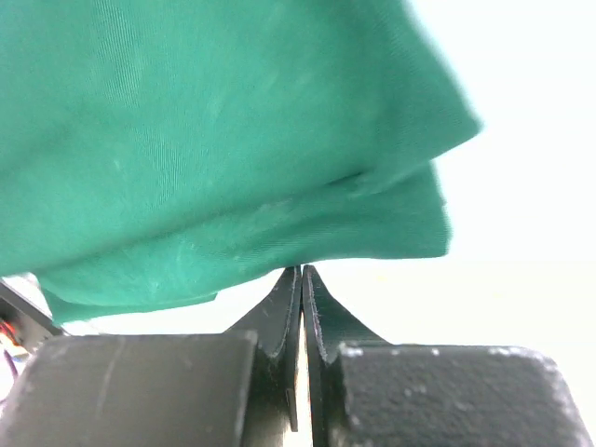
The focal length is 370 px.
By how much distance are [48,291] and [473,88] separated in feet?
0.72

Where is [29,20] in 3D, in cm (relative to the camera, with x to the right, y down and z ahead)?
(-8.0, -6.1, 10.5)

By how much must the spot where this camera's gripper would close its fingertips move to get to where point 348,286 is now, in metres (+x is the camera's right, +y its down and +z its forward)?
(0.024, 0.011, 0.040)

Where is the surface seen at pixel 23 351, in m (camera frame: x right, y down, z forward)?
(-0.323, 0.140, 0.415)

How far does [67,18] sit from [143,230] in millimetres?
71

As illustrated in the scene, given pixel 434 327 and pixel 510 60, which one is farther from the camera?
pixel 434 327

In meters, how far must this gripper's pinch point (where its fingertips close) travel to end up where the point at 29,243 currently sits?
0.12

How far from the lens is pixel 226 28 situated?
0.324 feet

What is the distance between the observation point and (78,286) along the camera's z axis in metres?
0.18

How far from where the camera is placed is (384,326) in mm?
192

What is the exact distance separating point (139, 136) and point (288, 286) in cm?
6.9

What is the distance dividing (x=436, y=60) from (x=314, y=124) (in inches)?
1.38

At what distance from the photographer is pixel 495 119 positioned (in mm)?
130

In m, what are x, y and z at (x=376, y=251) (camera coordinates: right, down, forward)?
(0.025, 0.008, 0.128)

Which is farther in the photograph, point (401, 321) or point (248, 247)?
point (401, 321)

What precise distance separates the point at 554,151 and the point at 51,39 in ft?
0.55

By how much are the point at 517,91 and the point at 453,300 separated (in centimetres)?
9.2

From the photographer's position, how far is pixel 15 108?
0.12m

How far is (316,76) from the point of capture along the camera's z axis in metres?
0.10

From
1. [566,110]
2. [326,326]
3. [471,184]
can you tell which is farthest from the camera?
[471,184]

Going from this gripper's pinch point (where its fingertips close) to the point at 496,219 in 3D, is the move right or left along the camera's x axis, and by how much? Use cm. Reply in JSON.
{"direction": "right", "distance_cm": 7.8}

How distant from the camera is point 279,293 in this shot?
4.29 inches

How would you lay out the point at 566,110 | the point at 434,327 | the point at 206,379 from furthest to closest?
the point at 434,327
the point at 566,110
the point at 206,379

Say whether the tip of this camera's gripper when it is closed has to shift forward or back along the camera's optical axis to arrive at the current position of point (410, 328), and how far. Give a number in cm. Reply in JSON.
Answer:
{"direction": "forward", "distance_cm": 3.6}

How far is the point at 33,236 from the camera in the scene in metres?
0.16

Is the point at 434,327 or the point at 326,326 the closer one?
the point at 326,326

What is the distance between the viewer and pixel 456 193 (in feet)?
0.48
